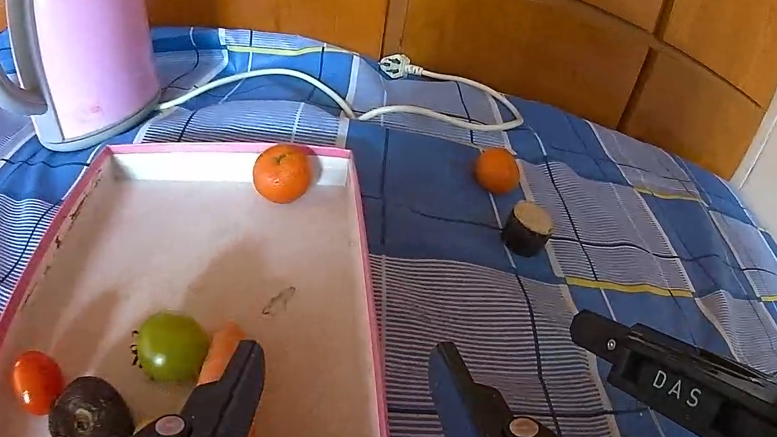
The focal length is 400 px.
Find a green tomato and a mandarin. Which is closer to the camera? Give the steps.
Green tomato: at (173, 345), depth ≈ 15.2 cm
Mandarin: at (282, 173), depth ≈ 24.1 cm
Comparison: 15.2 < 24.1
Answer: green tomato
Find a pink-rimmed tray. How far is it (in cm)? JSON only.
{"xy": [366, 314], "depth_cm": 17.9}
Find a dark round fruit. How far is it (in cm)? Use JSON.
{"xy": [91, 416], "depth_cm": 12.5}
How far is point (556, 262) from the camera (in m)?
0.265
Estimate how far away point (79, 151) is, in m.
0.297
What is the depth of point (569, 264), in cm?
26.4
